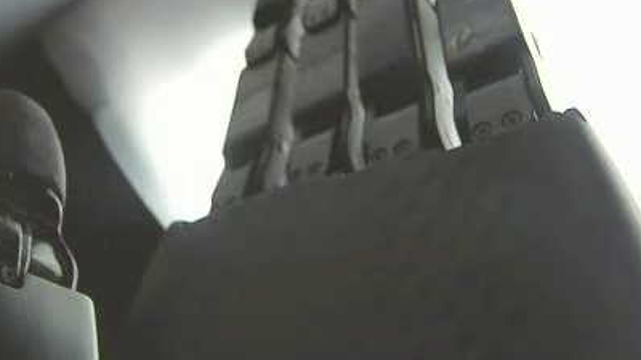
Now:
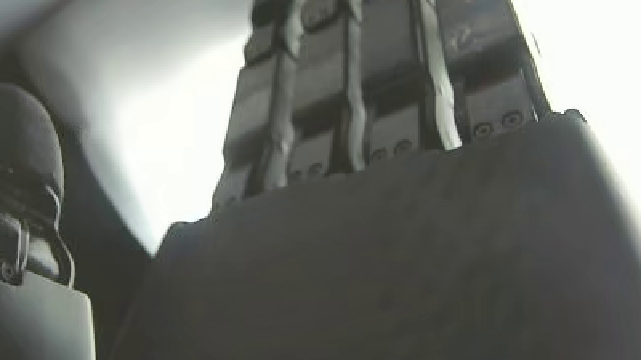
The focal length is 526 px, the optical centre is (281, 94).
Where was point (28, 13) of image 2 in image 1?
out of view
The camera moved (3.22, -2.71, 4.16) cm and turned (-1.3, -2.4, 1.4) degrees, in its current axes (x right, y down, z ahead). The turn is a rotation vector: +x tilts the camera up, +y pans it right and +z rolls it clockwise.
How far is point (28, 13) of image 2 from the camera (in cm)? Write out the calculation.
In image 1: out of view, so can't triangulate
Depth by eye ~ 44.1 cm
